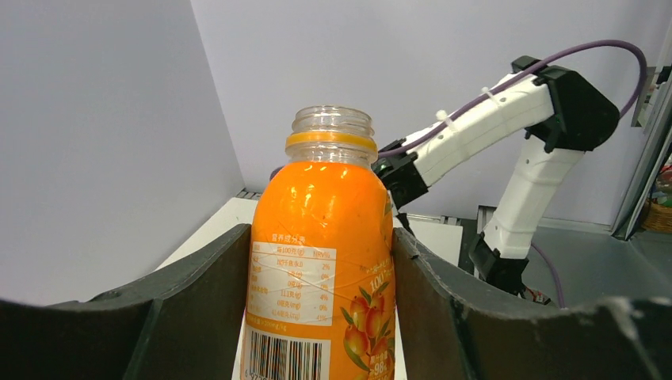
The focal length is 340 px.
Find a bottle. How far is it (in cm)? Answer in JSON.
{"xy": [329, 190], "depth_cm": 12.1}
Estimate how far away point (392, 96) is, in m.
0.817
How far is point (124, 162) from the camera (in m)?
0.753
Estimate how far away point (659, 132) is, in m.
0.627
